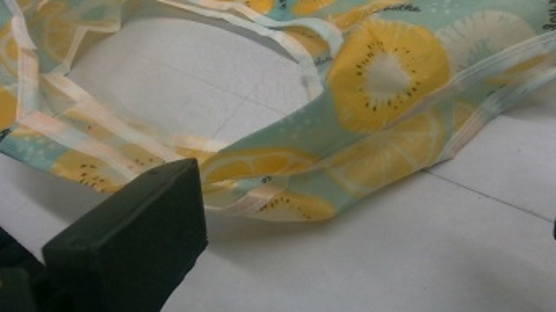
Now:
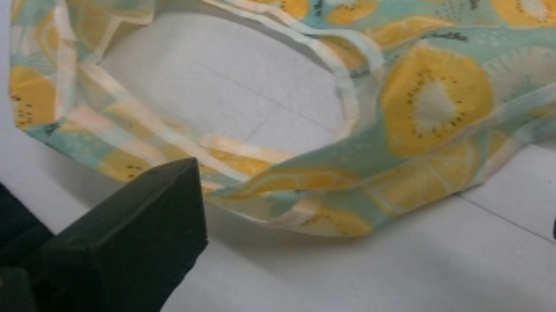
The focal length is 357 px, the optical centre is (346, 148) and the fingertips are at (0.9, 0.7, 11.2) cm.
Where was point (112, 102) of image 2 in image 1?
[70, 106]
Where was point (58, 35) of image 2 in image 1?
[17, 45]
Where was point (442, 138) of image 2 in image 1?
[399, 109]
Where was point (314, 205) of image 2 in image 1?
[275, 190]
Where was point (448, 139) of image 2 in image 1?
[407, 111]
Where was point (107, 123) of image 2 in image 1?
[62, 125]
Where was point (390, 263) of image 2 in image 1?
[359, 246]
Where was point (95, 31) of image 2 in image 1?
[62, 43]
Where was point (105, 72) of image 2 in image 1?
[71, 82]
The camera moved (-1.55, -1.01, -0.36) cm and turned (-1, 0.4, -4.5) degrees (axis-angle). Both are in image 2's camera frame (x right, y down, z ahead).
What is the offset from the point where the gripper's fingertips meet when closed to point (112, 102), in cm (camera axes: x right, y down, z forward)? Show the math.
Match in image 1: (70, 106)
Lens distortion: small
Without the rotation = (70, 106) rotated by (1, -0.4, 4.5) degrees = (70, 78)
Disparity in x = 70 - 112 = -42 px
Pixels from centre = 70 - 346 = -276 px
Depth = (focal length · move right - pixels from centre · move ahead) / disparity = (357 · (-1.55) - (-276) · (-0.36)) / (-42) = (-553.35 - 99.36) / (-42) = -652.71 / (-42) = 15.5 cm
Right of the camera = (x - centre x) · depth / focal length = (112 - 346) · 15.5 / 357 = -10.2 cm
Down from the camera = (y - centre y) · depth / focal length = (102 - 148) · 15.5 / 357 = -2.0 cm
From the fingertips = (right, down, depth) - fingertips = (-10.2, -2.0, 15.5) - (0.9, 0.7, 11.2) = (-11.1, -2.7, 4.3) cm
Between the fingers? no
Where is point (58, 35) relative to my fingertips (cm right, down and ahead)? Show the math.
Match in image 1: (17, 45)
Lens distortion: small
Without the rotation = (17, 45) rotated by (1, -0.4, 4.5) degrees = (20, 12)
Disparity in x = 20 - 58 = -38 px
Pixels from centre = 20 - 346 = -326 px
Depth = (focal length · move right - pixels from centre · move ahead) / disparity = (357 · (-1.55) - (-326) · (-0.36)) / (-38) = (-553.35 - 117.36) / (-38) = -670.71 / (-38) = 17.7 cm
Right of the camera ≈ -14.5 cm
Down from the camera ≈ -5.7 cm
From the fingertips = (right, down, depth) - fingertips = (-14.5, -5.7, 17.7) - (0.9, 0.7, 11.2) = (-15.4, -6.4, 6.5) cm
Between the fingers? no
